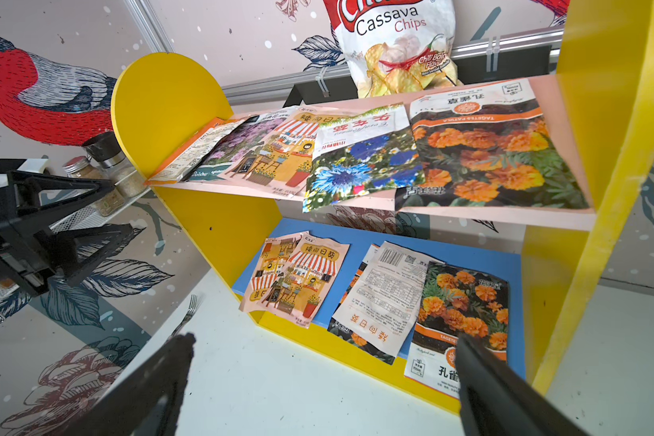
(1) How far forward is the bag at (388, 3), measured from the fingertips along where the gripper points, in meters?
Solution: Around 0.369 m
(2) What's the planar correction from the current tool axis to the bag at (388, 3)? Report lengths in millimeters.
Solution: 89 mm to the right, then 141 mm up
